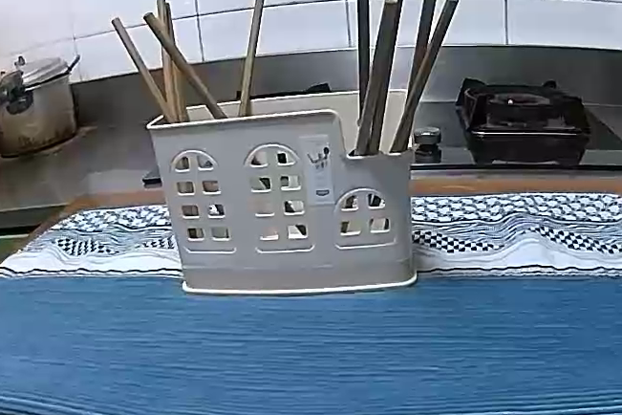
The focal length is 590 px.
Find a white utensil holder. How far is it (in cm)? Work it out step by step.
Location: (271, 204)
Opposite edges: (166, 204), (410, 186)
Size in the image = sqrt((410 - 166)^2 + (204 - 186)^2) = 245 px
Real size ≈ 18.8 cm
Distance from the camera = focal length * real size / size in the image = 590 * 18.8 / 245 = 45.3 cm
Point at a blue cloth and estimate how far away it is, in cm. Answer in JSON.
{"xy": [447, 360], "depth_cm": 37.0}
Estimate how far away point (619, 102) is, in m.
1.111
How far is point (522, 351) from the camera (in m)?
0.369
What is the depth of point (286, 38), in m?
1.162
